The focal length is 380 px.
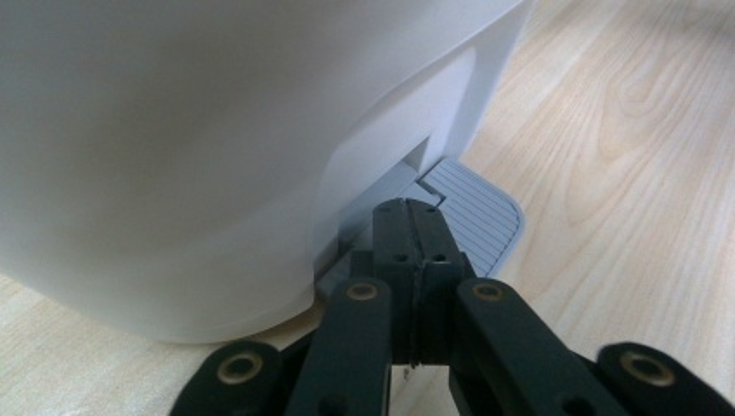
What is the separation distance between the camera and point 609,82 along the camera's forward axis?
201 millimetres

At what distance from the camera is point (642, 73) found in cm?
20.8

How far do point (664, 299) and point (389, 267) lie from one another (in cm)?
11.3

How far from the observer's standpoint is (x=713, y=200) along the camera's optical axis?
0.156 metres

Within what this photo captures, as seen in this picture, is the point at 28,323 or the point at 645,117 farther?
the point at 645,117

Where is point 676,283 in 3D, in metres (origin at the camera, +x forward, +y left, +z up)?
(0.131, -0.108, -0.026)

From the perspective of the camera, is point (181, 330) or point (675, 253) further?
point (675, 253)

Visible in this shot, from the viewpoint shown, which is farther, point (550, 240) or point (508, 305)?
point (550, 240)

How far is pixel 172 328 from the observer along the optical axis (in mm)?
94

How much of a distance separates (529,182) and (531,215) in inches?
0.67

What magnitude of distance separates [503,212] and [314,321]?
2.89 inches

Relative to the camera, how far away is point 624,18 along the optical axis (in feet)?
0.803

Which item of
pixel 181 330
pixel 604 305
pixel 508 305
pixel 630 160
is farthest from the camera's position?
pixel 630 160

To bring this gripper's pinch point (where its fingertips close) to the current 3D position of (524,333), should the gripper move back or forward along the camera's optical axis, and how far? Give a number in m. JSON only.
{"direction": "back", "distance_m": 0.058}

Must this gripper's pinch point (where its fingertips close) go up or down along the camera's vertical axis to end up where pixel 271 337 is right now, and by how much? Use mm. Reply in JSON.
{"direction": "down", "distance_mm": 27}

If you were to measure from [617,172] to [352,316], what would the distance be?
6.01 inches

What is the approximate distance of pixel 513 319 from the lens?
2.28 inches

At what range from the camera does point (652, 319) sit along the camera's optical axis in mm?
122

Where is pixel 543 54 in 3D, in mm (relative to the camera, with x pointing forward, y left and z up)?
(212, -99, 87)

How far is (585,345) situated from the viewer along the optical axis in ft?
0.374

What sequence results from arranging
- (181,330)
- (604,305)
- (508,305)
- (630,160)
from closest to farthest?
(508,305) → (181,330) → (604,305) → (630,160)

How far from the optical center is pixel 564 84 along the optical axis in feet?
0.643

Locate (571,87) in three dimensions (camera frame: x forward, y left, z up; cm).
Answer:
(19.5, -10.6, 6.3)

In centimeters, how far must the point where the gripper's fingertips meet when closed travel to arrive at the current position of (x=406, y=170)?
2.7

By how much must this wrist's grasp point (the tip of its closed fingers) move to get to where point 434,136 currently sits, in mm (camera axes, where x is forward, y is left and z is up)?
(13, -13, 32)

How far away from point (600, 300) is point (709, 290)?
0.042 metres

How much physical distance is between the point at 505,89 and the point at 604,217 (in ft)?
0.264
